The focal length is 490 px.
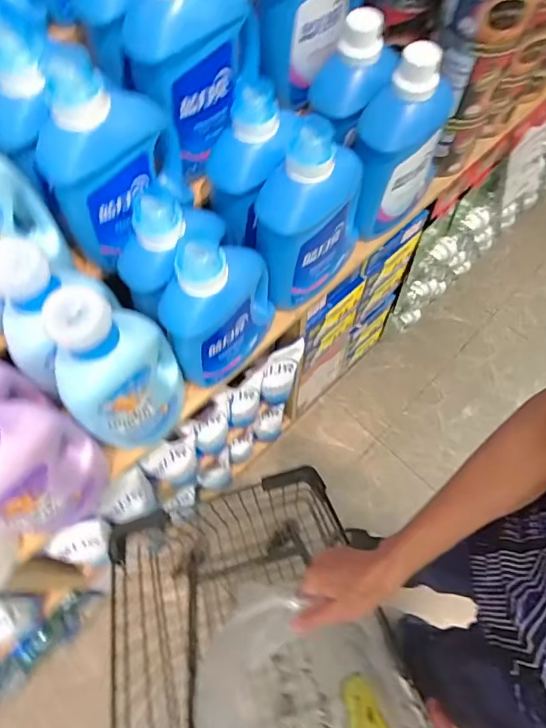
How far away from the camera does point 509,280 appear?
1633 mm

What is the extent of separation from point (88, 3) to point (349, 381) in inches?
44.08

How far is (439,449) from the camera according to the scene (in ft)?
4.695

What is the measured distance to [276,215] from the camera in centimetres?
64.8

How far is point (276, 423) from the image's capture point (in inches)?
50.04

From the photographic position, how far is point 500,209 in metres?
1.230

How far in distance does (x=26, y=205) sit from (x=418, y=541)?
579 millimetres

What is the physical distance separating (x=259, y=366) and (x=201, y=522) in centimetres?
44.8

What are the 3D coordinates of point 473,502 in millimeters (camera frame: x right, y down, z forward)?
(190, 132, 461)

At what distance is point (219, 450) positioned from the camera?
102.3cm

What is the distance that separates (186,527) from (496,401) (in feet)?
3.322

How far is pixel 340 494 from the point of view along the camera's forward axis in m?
1.365

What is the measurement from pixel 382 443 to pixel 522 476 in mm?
1015

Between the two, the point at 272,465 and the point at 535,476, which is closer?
the point at 535,476

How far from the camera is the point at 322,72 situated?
764 millimetres

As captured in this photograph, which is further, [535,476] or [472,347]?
[472,347]

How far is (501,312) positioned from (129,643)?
1456 millimetres

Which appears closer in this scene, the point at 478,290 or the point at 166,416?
the point at 166,416

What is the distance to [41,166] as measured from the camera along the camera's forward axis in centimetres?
56.6

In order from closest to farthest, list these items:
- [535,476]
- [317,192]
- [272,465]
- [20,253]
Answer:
[535,476] < [20,253] < [317,192] < [272,465]

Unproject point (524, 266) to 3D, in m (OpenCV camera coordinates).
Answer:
(0.863, -0.335, 1.664)

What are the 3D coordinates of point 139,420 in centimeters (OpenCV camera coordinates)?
(-17.2, 7.3, 62.5)

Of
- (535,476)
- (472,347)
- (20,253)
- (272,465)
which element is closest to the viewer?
(535,476)
